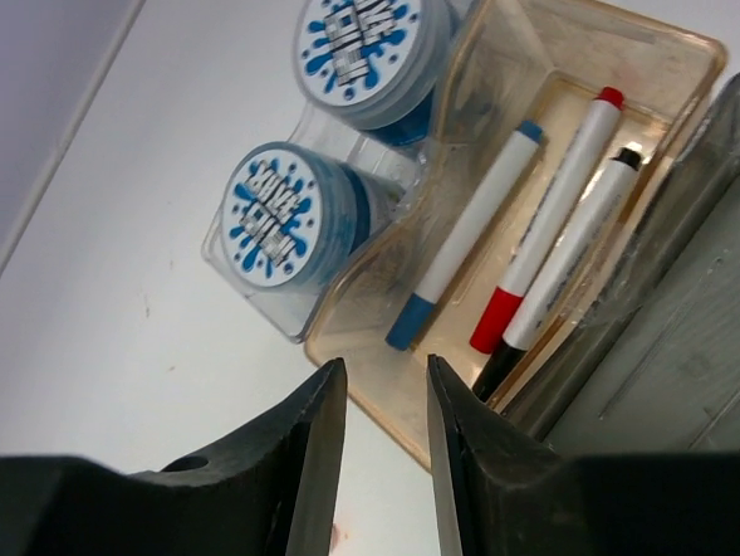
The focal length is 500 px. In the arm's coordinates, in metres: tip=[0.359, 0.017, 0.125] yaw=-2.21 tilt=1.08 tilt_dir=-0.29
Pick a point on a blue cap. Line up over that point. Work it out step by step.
Blue cap: at (413, 317)
Going straight down, the gripper lands at: (496, 363)
Offset right in the picture ~ -0.042 m
Offset up in the picture ~ 0.023 m
Picture right, in the arm's axes = (cos(yaw), sin(yaw)) = (cos(-2.21), sin(-2.21)) = (-0.597, -0.803)
Picture up, in the arm's axes = (-sin(yaw), cos(yaw)) = (0.803, -0.597)
Move = offset right * picture right + offset up * picture up = -0.042 * (-0.597, -0.803) + 0.023 * (0.803, -0.597) = (0.044, 0.020) m
Target = tip + move = (0.359, 0.017) + (0.044, 0.020) = (0.403, 0.037) m
Distance to move = sqrt(0.044**2 + 0.020**2) = 0.048 m
Lined up before moving (within 0.02 m)? 0.048 >= 0.02, so no
